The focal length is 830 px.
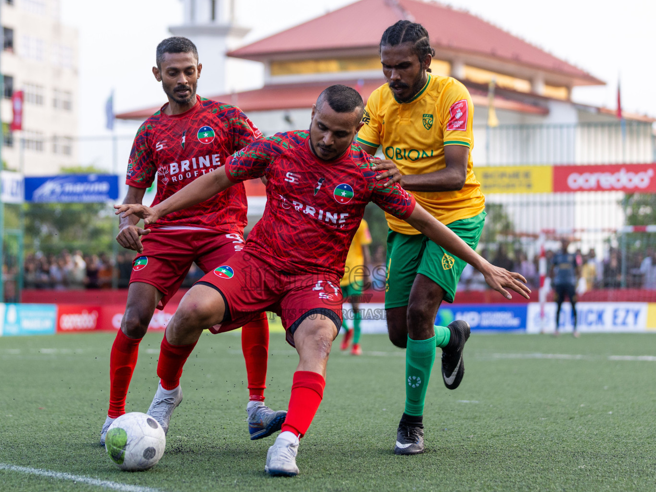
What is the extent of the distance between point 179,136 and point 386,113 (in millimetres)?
1262

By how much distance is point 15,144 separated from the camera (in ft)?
190

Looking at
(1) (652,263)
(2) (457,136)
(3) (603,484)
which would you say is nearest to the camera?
(3) (603,484)

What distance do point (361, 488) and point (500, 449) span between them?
51.1 inches

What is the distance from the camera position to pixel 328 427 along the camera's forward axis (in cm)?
549

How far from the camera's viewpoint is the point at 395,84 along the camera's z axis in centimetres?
473

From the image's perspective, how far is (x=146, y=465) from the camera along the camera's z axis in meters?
4.03

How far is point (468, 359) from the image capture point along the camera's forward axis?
11641 mm

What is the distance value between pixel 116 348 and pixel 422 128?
2245 millimetres

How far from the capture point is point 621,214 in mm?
20818

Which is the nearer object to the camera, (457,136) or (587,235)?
(457,136)

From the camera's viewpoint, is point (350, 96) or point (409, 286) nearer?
point (350, 96)

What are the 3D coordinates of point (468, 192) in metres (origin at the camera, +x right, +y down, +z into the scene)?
(0.84, -0.32, 4.96)

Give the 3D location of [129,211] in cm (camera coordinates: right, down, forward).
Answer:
(-105, -18, 437)

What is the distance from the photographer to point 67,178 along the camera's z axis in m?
21.6

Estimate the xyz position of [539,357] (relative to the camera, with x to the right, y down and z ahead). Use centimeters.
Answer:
(303, 159, 1196)

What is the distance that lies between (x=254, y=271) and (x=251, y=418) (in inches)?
41.0

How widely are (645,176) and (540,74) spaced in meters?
28.6

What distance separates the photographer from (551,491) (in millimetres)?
3615

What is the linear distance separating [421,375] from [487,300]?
15.7 metres

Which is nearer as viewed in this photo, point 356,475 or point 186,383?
point 356,475

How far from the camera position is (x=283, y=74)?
43220mm

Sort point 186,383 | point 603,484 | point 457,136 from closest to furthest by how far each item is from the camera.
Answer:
point 603,484 < point 457,136 < point 186,383
